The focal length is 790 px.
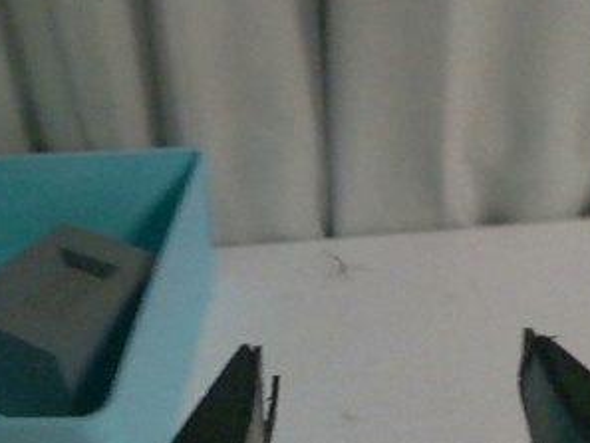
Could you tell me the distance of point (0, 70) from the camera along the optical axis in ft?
1.714

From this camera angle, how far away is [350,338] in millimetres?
513

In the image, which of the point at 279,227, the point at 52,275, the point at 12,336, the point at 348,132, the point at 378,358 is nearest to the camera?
the point at 12,336

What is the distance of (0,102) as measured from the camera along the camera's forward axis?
0.535 metres

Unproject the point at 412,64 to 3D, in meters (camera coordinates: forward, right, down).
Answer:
(0.502, 0.075, -0.101)

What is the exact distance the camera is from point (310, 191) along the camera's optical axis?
1.912 ft

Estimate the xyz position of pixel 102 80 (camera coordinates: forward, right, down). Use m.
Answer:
(0.513, -0.126, -0.092)

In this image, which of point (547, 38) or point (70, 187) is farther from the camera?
point (70, 187)

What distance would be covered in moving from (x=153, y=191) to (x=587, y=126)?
30.8 cm

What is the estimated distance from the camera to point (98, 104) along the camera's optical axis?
1.721 ft

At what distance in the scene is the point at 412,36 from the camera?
0.489m

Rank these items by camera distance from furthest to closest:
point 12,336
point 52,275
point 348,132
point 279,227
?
1. point 279,227
2. point 348,132
3. point 52,275
4. point 12,336

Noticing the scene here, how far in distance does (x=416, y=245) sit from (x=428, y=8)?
184mm

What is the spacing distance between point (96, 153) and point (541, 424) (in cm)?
47.0

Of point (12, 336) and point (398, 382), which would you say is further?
point (398, 382)

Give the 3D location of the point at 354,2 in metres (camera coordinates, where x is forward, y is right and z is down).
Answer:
(0.474, 0.036, -0.133)

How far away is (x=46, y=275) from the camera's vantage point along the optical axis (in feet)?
1.504

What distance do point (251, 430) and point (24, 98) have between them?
0.504m

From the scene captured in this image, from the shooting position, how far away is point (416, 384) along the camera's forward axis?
0.476m

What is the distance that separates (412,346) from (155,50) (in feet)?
0.818

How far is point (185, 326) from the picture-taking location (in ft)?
1.564

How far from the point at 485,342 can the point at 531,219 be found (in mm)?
141

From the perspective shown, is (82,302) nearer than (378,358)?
Yes
